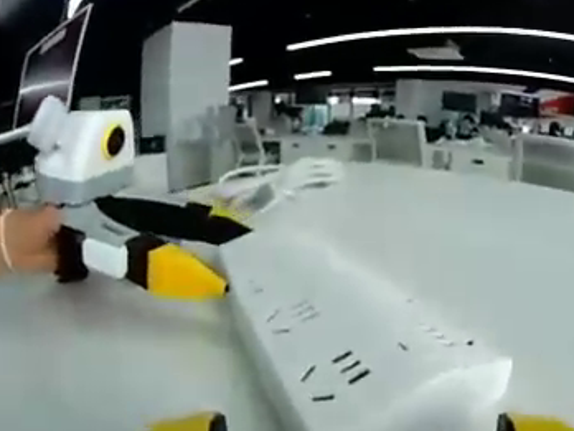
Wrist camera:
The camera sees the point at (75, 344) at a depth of 0.194 m.
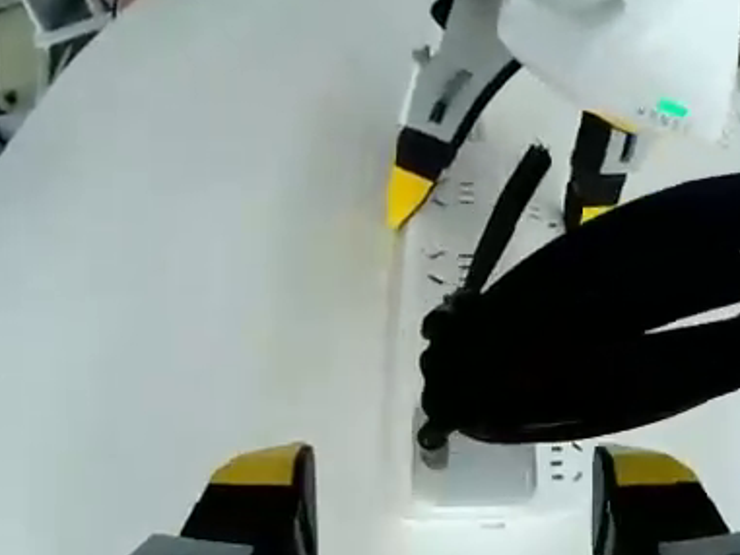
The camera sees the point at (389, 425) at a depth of 0.186 m.
